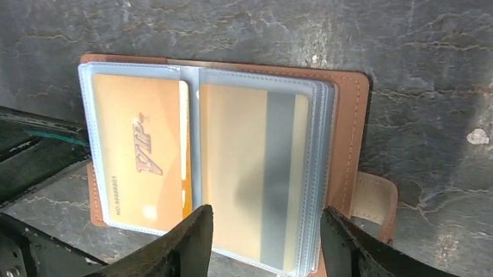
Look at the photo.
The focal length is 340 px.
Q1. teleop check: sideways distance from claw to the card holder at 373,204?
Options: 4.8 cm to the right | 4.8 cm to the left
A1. 4.8 cm to the right

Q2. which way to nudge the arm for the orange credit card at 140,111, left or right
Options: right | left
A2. left

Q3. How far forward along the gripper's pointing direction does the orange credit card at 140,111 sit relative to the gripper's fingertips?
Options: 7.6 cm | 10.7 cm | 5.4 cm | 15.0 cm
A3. 5.4 cm

